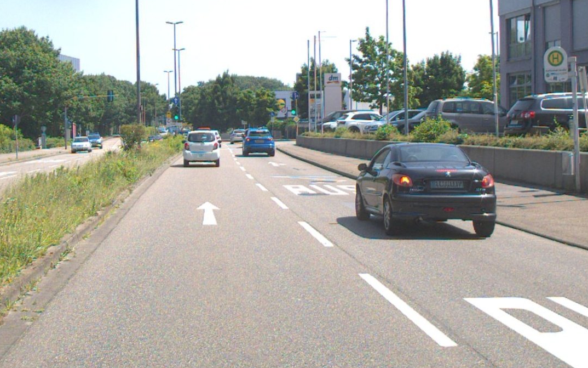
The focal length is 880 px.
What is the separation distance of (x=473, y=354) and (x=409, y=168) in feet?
22.3

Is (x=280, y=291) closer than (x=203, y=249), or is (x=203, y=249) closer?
(x=280, y=291)

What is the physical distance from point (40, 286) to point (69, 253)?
6.26ft

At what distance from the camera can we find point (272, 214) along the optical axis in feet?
55.9

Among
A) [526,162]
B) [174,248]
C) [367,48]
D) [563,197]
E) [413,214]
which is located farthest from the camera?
[367,48]

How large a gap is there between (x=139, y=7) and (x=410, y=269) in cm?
2942

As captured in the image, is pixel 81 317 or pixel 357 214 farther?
pixel 357 214

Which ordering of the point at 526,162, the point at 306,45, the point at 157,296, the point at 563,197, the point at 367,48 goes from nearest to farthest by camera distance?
the point at 157,296, the point at 563,197, the point at 526,162, the point at 306,45, the point at 367,48

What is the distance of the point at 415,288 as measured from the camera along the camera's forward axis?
9.01 meters

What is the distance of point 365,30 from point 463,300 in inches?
2771

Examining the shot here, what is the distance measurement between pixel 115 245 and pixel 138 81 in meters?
26.7

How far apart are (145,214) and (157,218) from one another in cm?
52

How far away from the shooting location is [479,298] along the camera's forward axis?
28.0 feet

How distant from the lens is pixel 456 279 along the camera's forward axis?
31.6 ft

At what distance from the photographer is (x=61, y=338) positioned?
257 inches

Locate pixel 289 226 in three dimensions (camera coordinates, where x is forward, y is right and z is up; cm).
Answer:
(1482, -8, -66)

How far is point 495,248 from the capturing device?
1231 centimetres

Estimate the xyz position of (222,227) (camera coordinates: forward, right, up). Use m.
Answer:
(14.52, -1.17, -0.68)

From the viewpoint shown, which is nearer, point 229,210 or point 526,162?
point 229,210

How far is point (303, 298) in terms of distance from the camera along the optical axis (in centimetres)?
842

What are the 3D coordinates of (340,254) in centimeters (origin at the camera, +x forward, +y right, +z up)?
(1135, 58, -84)

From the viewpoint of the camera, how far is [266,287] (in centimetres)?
882

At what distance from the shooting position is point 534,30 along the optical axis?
5072cm
